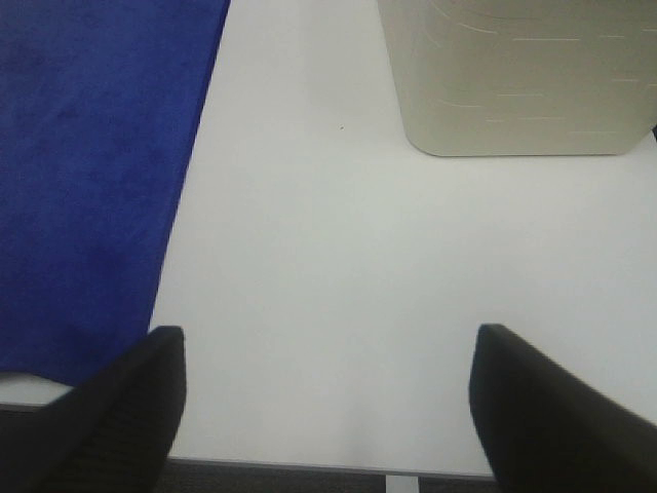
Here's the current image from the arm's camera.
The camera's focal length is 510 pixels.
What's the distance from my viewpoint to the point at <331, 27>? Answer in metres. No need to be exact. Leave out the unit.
0.50
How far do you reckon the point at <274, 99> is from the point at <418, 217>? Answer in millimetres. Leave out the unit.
164
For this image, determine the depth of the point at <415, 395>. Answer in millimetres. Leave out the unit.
320
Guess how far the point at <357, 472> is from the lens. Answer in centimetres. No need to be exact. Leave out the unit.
30
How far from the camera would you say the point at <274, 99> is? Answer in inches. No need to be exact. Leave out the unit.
18
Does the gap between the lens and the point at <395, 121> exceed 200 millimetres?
Yes
